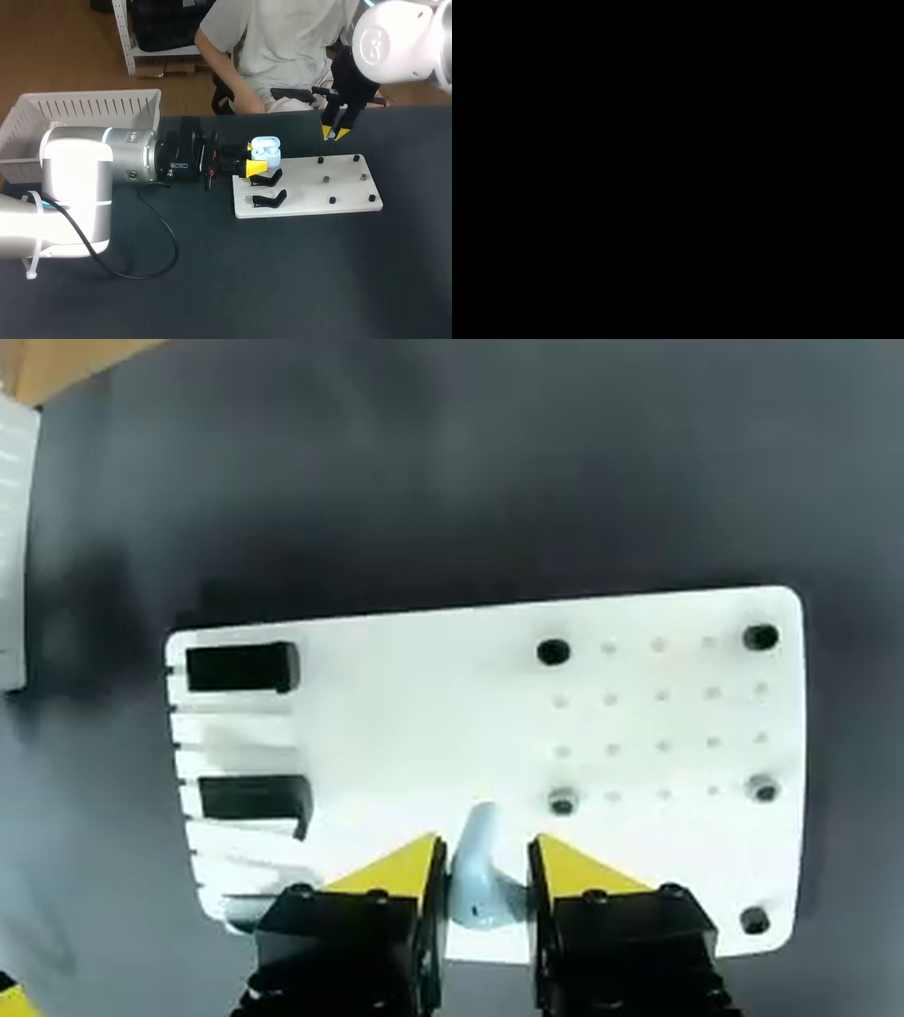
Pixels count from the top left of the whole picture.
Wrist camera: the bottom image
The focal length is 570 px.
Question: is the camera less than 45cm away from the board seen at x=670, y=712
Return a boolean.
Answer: True

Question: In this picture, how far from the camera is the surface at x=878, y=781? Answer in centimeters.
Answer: About 18.6cm.

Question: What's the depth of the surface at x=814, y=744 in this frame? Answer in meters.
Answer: 0.194m.

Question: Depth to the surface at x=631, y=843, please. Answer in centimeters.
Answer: 21.3cm from the camera.

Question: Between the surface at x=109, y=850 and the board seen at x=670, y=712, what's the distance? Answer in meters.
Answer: That's roughly 0.344m.

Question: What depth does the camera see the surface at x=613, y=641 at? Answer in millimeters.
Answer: Close to 210mm.

